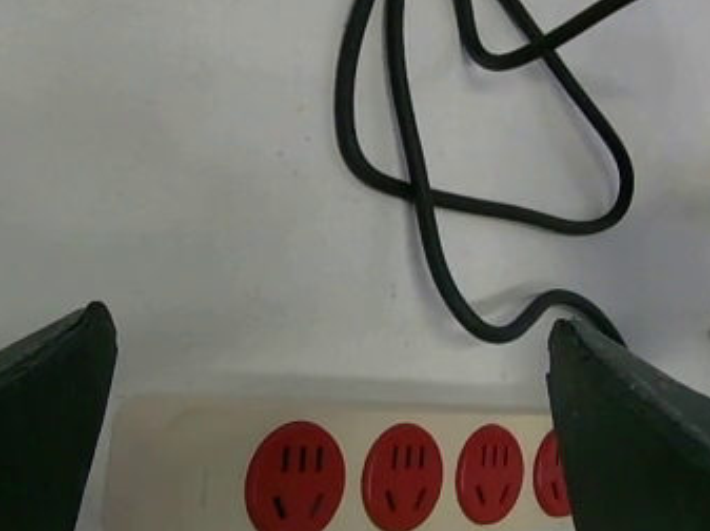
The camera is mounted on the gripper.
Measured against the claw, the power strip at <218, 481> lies left.
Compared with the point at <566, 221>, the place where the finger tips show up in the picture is lower.
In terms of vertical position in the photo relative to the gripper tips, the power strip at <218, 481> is further down.
